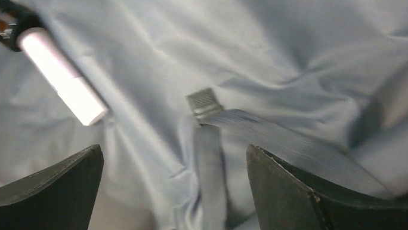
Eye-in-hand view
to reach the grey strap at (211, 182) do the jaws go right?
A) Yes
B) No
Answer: A)
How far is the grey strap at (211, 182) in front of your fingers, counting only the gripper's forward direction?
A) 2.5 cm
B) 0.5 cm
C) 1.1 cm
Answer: A)
